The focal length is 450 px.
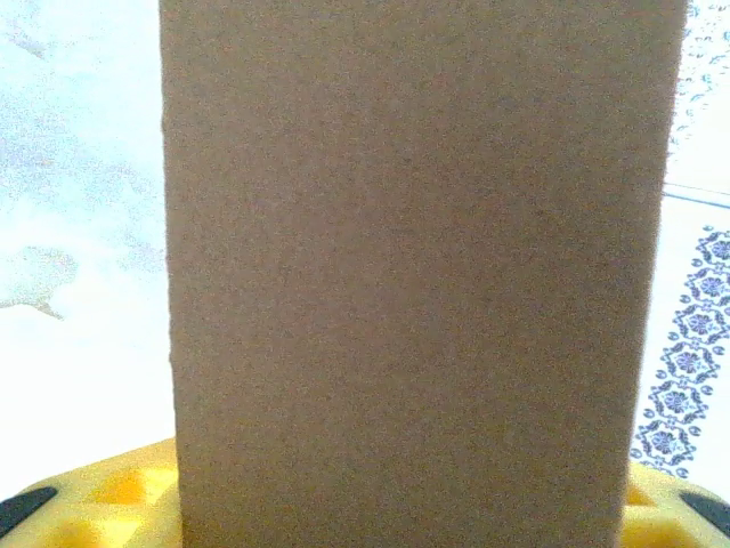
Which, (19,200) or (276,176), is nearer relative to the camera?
(276,176)

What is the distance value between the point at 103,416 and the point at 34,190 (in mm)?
109

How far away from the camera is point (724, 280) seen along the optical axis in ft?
2.134

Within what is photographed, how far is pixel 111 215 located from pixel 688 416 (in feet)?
2.427

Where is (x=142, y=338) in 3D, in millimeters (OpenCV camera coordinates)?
(-102, 29, 212)

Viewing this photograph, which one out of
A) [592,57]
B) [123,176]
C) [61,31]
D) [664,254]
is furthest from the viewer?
[664,254]

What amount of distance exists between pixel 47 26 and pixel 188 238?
13.9 cm

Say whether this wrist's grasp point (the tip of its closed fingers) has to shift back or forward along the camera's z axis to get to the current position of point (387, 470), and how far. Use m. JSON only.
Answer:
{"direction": "back", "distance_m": 0.038}

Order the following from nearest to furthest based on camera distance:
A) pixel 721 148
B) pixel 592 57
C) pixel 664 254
pixel 592 57
pixel 721 148
pixel 664 254

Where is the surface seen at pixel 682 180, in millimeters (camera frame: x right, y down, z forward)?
(495, -147, 675)

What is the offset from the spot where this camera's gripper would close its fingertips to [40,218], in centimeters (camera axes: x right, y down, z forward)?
(-11.3, -5.5, 6.3)

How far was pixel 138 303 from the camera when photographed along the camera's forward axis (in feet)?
0.669

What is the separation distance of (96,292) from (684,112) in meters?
0.668

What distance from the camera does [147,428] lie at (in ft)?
0.762

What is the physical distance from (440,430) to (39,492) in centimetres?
5.6

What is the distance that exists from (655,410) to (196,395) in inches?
29.32

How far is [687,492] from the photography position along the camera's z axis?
0.207ft

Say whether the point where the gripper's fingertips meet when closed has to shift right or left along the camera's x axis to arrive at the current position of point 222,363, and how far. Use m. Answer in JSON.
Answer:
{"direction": "left", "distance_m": 0.018}

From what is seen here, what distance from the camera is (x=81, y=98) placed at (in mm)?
156

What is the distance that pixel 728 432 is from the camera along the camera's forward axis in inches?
23.42

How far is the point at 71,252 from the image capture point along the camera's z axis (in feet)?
0.559

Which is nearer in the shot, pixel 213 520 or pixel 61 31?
pixel 213 520

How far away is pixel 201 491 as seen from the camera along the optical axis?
59 mm

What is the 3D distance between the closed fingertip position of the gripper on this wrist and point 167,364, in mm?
169

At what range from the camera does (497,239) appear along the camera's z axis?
0.050 m

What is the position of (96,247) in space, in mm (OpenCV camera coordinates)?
(-105, -12, 178)

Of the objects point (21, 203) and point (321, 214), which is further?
point (21, 203)
